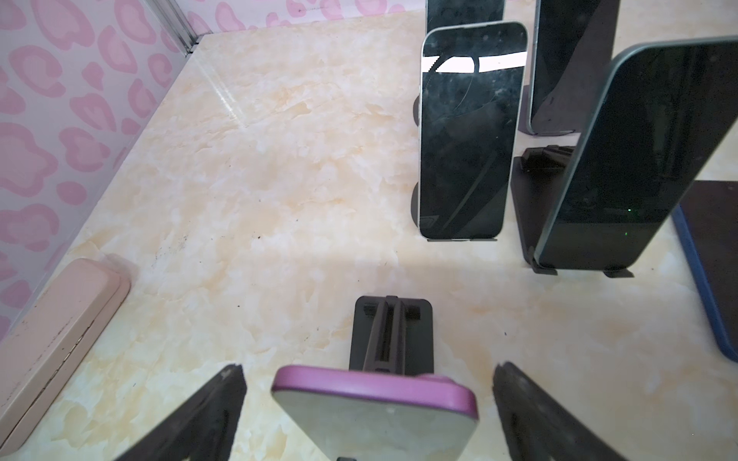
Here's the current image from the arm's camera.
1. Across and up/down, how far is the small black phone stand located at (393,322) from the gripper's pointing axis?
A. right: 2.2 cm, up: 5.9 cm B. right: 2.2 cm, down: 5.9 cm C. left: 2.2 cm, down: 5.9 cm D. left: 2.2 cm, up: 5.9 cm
B
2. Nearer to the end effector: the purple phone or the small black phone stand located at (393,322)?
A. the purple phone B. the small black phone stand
A
